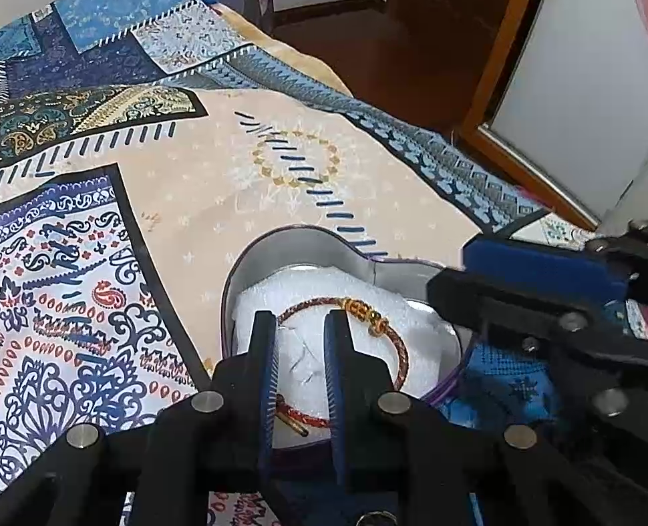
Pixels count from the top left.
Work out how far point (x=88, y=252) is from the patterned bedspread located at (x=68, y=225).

0.9 inches.

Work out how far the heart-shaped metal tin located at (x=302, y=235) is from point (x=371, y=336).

2.1 inches.

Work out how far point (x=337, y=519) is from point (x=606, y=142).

44.8 inches.

